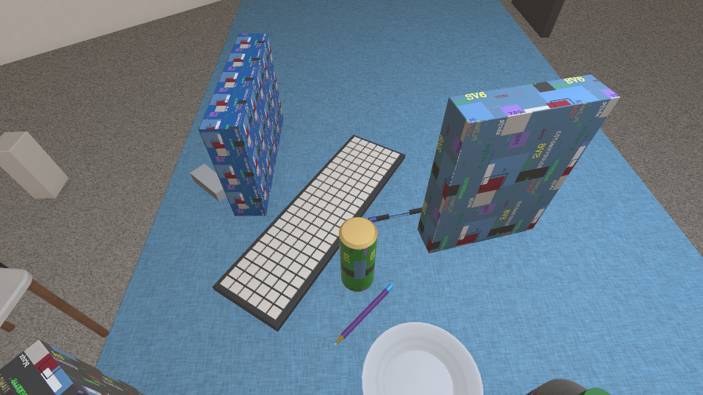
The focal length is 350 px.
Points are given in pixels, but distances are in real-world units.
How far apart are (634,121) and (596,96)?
2345 mm

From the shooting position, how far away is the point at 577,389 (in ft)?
1.115

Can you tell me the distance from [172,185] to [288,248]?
0.304 meters

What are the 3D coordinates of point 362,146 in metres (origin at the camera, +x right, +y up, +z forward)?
(0.023, 0.109, 0.763)

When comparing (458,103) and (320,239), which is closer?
(458,103)

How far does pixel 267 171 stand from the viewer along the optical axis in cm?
67.5

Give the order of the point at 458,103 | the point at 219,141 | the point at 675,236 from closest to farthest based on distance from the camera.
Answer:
1. the point at 458,103
2. the point at 219,141
3. the point at 675,236

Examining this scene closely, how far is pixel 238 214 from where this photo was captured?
657 mm

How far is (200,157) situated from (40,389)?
544 millimetres

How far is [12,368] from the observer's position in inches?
11.65

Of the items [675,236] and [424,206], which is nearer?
[424,206]

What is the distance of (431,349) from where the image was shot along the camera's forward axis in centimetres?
49.9

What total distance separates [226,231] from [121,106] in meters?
2.241

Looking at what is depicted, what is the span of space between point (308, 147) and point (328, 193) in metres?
0.157

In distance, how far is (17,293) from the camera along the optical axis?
0.993m

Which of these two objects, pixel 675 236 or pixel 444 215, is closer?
pixel 444 215

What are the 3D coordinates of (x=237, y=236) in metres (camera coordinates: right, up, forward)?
(-0.205, -0.070, 0.634)

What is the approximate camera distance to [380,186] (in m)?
0.691

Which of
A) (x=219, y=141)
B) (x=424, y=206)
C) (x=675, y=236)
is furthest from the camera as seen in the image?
(x=675, y=236)

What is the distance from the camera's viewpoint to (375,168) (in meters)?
0.721

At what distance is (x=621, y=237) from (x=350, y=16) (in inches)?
41.02

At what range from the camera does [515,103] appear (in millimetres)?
421

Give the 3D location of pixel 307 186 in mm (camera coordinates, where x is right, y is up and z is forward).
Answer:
(-87, 22, 693)
